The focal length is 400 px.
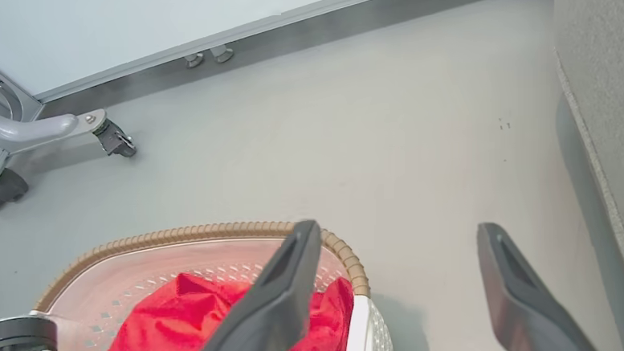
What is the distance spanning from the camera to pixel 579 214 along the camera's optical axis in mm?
336

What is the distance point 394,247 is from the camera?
407 millimetres

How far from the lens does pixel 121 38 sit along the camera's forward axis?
0.714 metres

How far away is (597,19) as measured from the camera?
7.99 inches

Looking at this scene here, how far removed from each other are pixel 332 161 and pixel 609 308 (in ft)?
1.138

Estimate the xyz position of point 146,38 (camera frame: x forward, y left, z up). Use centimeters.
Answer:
(70.7, 26.5, 22.1)

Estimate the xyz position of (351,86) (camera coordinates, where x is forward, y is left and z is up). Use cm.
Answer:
(59.2, -5.9, 13.2)

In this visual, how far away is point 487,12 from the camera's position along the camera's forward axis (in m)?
0.559

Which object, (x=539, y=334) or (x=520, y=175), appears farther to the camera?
(x=520, y=175)

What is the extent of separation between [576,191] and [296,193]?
323 millimetres

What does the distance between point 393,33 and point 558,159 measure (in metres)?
0.347

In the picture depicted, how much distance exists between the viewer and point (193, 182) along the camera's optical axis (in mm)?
616

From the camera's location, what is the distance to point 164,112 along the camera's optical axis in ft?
2.524

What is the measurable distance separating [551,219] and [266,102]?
18.07 inches

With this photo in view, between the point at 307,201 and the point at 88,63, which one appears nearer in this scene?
the point at 307,201

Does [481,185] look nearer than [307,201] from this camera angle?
Yes

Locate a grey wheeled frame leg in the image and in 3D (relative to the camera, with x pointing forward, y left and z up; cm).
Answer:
(15,130), at (72.2, 47.6, 7.1)

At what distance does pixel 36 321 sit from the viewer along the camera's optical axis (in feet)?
0.946
